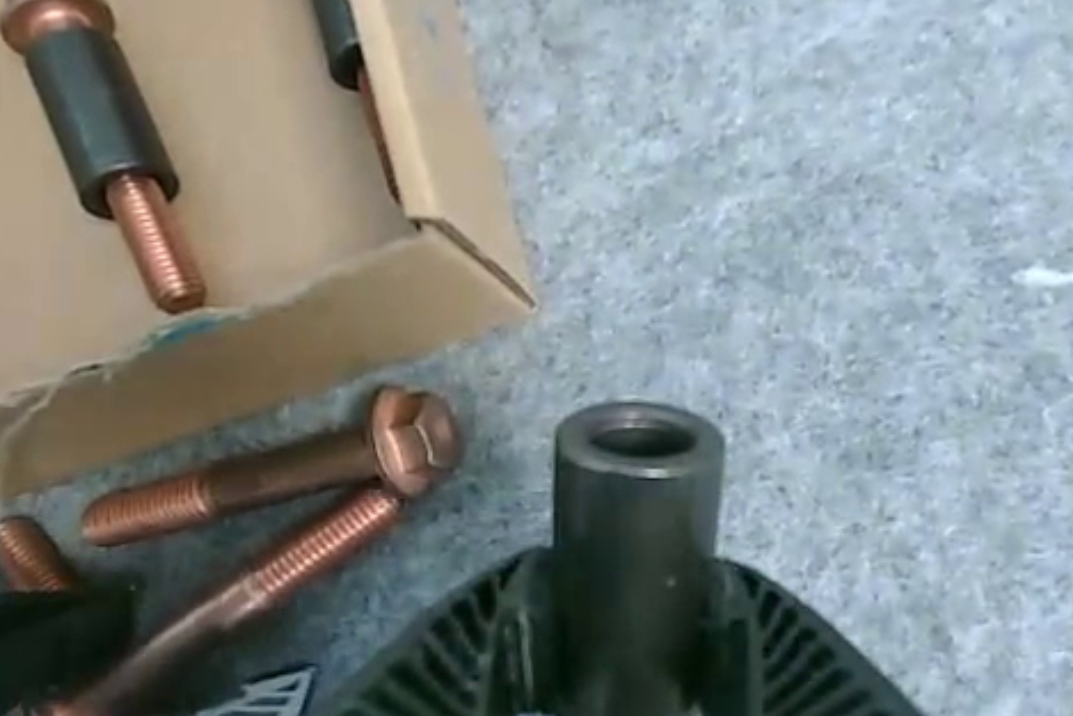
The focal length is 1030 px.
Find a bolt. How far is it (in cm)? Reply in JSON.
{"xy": [403, 447], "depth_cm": 18.2}
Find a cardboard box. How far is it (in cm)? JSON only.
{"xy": [62, 376], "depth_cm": 15.4}
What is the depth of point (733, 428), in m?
0.188
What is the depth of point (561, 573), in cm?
11.5
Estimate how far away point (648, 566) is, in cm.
11.2
